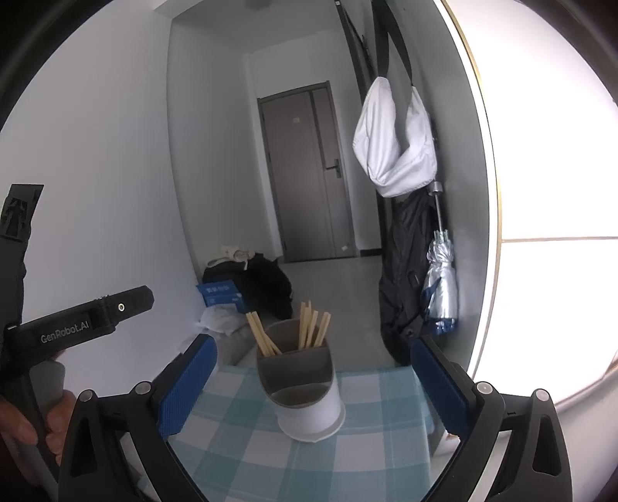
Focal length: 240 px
Question: quick q: the spot at pixel (x=491, y=116) under 0.12m from the cam?
(A) Yes (B) No
Answer: B

Question: The spot at pixel (x=350, y=342) is how far from the camera?
(A) 2.03m (B) 1.22m
Answer: B

Question: I need the actual distance from the spot at pixel (x=496, y=223) to the spot at pixel (x=491, y=116), not the on-screen one.
(A) 0.17m (B) 0.24m (C) 0.12m
Answer: A

Question: Is the separation between the spot at pixel (x=164, y=266) and the camera under 3m?
(A) Yes (B) No
Answer: A

Question: What depth does the camera see the spot at pixel (x=370, y=202) at?
(A) 0.84m (B) 2.40m (C) 4.07m (D) 1.42m
Answer: B

Question: Which of the spot at pixel (x=496, y=223) and the spot at pixel (x=247, y=86) is at the greater distance from the camera?
(A) the spot at pixel (x=496, y=223) (B) the spot at pixel (x=247, y=86)
Answer: B

Question: Tell me if the spot at pixel (x=365, y=246) is nearer to the camera than 2m.
(A) Yes (B) No
Answer: B

